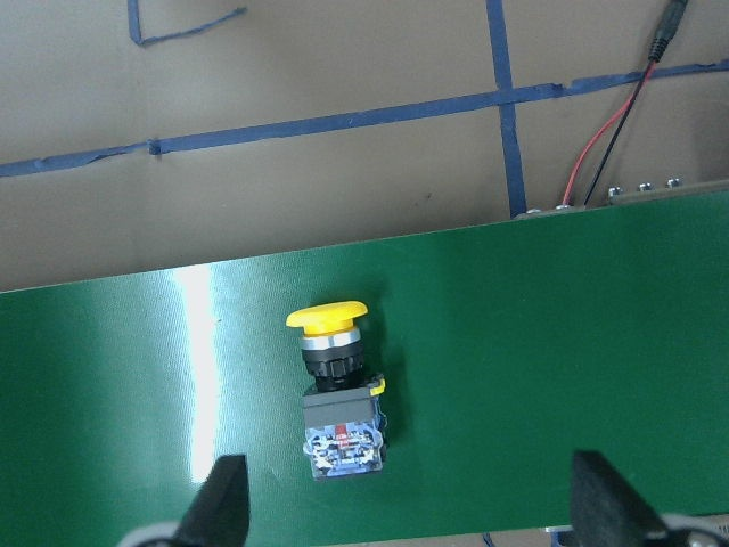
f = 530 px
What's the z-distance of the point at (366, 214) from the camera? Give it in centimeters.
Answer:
34.5 cm
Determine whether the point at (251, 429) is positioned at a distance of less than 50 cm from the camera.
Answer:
yes
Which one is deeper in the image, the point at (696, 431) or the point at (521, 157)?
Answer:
the point at (521, 157)
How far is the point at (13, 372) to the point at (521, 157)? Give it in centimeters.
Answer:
32.3 cm
